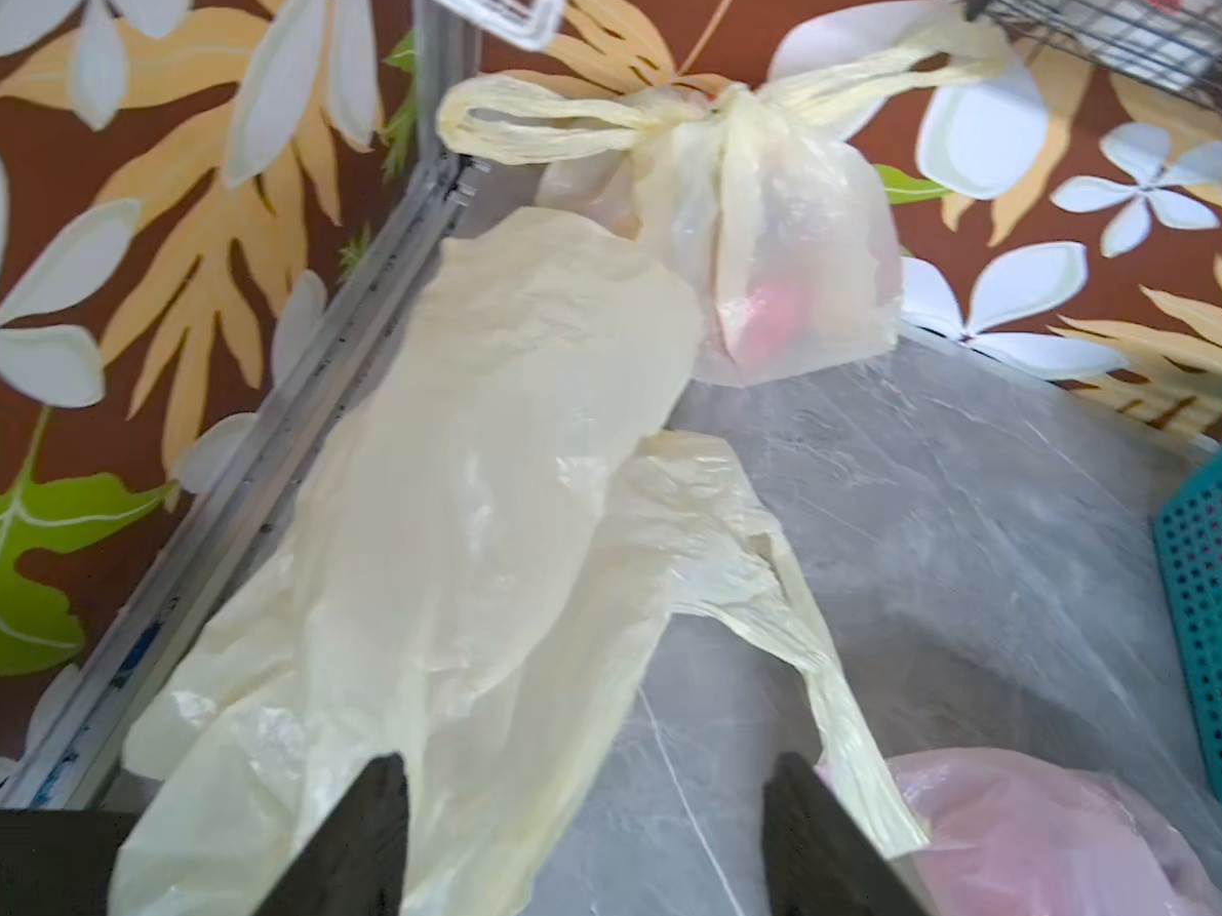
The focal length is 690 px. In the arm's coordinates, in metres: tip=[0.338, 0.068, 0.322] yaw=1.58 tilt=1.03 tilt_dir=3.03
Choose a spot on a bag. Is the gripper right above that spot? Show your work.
Bag: pixel (756, 202)
Spot straight below the gripper: (468, 845)
Offset right in the picture ~ 0.135 m
Offset up in the picture ~ 0.300 m
Picture right, in the arm's axes = (cos(yaw), sin(yaw)) = (cos(1.58), sin(1.58)) = (-0.009, 1.000)
Picture up, in the arm's axes = (-sin(yaw), cos(yaw)) = (-1.000, -0.009)
Move = offset right * picture right + offset up * picture up = 0.135 * (-0.009, 1.000) + 0.300 * (-1.000, -0.009) = (-0.301, 0.132) m
Target = tip + move = (0.338, 0.068) + (-0.301, 0.132) = (0.037, 0.200) m
Distance to move = sqrt((-0.301)**2 + 0.132**2) = 0.329 m
Lined up (within 0.02 m)? 0.329 >= 0.02, so no
